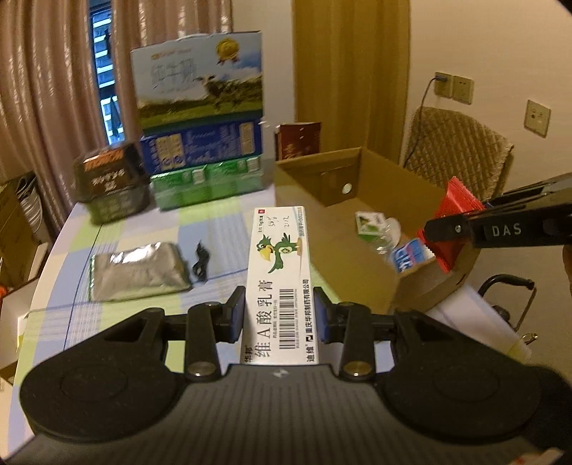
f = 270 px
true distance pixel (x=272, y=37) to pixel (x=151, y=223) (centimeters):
75.0
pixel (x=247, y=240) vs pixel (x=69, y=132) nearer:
pixel (x=247, y=240)
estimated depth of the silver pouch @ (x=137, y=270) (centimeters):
38.2
